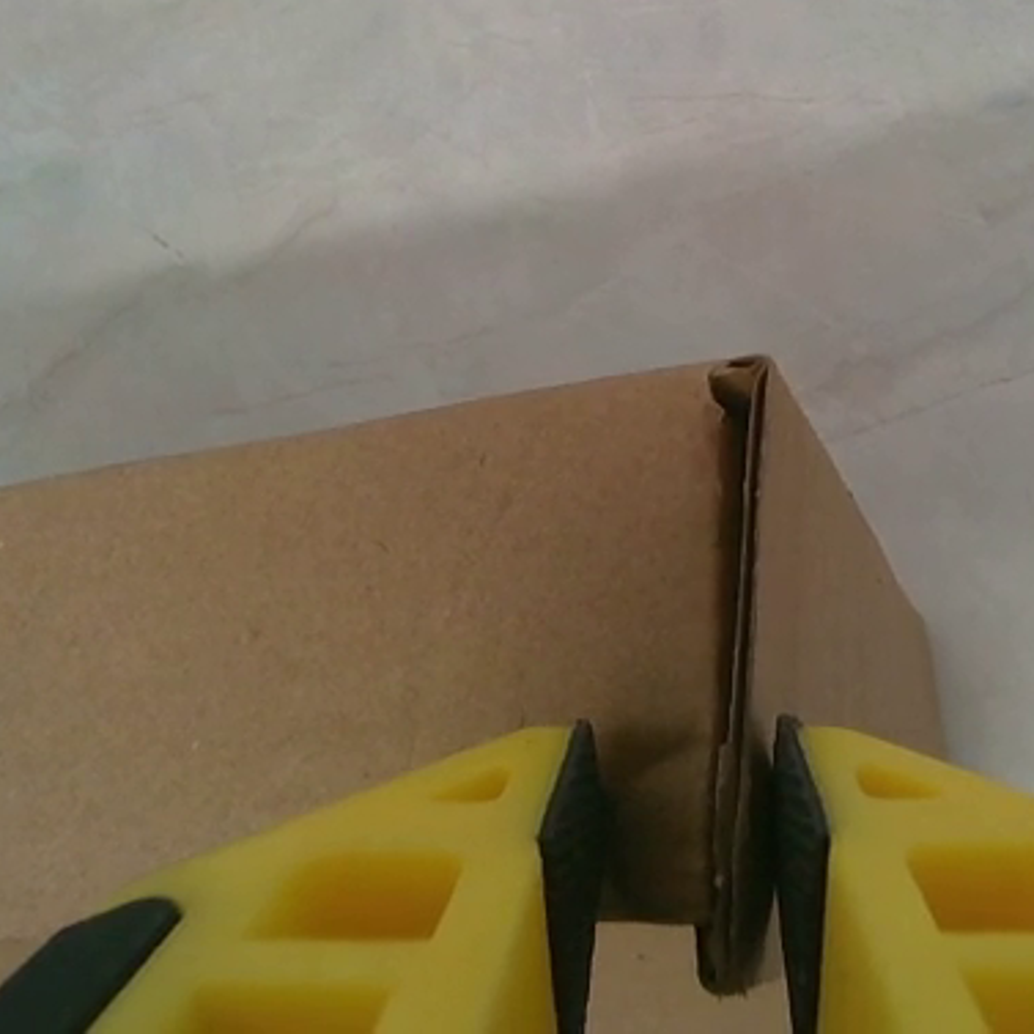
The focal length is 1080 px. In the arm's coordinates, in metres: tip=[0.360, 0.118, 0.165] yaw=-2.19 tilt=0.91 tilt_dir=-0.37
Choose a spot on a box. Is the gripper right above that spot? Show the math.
Box: at (89, 678)
Going straight down, the gripper lands at: (681, 785)
Gap right in the picture ≈ -0.065 m
Gap up in the picture ≈ 0.012 m
Picture right, in the arm's axes = (cos(yaw), sin(yaw)) = (cos(-2.19), sin(-2.19)) = (-0.580, -0.814)
Picture up, in the arm's axes = (-sin(yaw), cos(yaw)) = (0.814, -0.580)
Move = gap right * picture right + gap up * picture up = -0.065 * (-0.580, -0.814) + 0.012 * (0.814, -0.580) = (0.047, 0.046) m
New position = tip + move = (0.360, 0.118) + (0.047, 0.046) = (0.407, 0.164) m
Length of the move = sqrt(0.047^2 + 0.046^2) = 0.066 m
Lined up (within 0.02 m)? 0.066 >= 0.02, so no
